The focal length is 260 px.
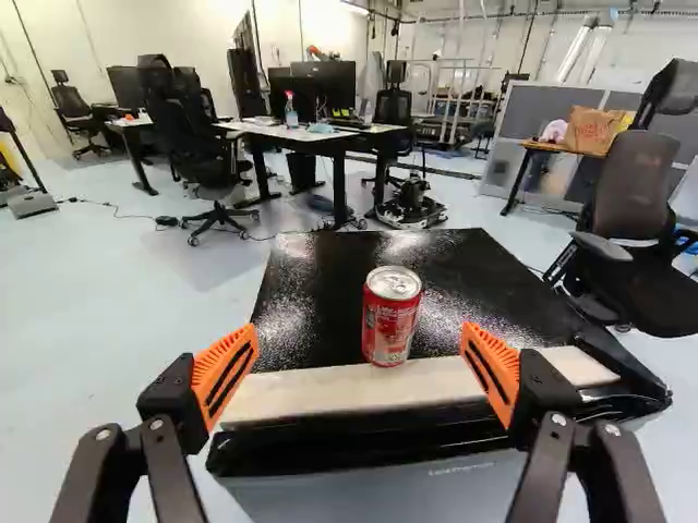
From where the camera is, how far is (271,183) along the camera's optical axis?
3344 millimetres

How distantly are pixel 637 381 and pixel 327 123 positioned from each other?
7.534 ft

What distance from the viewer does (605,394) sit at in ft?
0.902

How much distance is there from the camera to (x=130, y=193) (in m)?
2.956

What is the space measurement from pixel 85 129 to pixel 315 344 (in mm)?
6575

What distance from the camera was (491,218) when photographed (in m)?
2.765

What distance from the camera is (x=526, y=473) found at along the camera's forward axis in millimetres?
87

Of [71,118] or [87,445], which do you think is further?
[71,118]

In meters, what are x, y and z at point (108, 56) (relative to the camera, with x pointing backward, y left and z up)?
(-3.846, 3.959, 3.423)

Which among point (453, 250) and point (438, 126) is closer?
point (453, 250)

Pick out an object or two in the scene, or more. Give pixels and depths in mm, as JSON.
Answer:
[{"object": "office chair", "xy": [634, 196], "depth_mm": 1083}]

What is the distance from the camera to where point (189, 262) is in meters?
1.843

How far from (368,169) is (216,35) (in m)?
3.838

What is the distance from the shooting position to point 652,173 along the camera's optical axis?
1064 millimetres

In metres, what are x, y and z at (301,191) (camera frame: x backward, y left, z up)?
(-3.180, 0.724, 1.013)

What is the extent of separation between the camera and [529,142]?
254.5 cm

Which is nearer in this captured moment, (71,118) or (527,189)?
(527,189)

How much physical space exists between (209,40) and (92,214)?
13.769 feet
